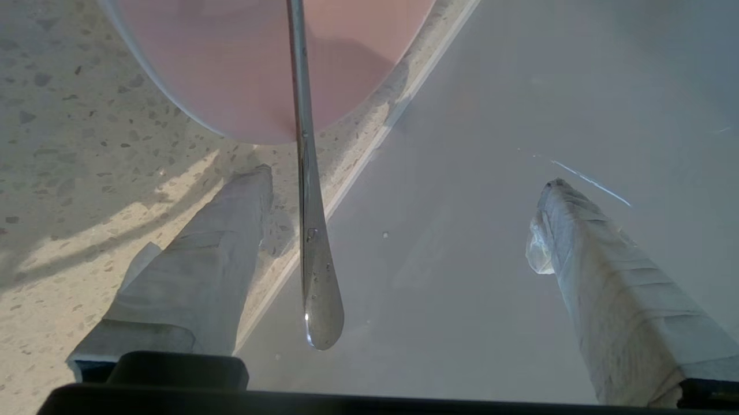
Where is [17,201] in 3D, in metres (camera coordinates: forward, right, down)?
(0.106, -0.102, -0.002)

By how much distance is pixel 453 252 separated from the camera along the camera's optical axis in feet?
0.573

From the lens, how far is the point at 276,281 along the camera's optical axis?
0.186 meters

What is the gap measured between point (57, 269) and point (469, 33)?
20.4 centimetres

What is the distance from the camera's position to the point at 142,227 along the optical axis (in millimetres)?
151

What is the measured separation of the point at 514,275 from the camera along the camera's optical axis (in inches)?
6.60

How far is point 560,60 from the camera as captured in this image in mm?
176

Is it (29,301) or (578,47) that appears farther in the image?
(578,47)

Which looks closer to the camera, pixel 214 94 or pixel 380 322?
pixel 214 94

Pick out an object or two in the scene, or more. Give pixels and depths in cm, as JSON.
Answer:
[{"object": "pale-pink bowl", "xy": [249, 69], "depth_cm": 11.3}]

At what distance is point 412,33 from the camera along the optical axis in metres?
0.143

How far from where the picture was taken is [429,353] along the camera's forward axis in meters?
0.170

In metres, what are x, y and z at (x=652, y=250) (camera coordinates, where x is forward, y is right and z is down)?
(0.158, 0.122, 0.018)

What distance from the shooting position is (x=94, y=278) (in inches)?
5.74

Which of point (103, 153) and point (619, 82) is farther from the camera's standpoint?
point (619, 82)

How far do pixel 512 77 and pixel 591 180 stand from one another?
0.201 ft

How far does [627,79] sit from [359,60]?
0.125 m

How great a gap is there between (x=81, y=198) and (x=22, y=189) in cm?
1.7
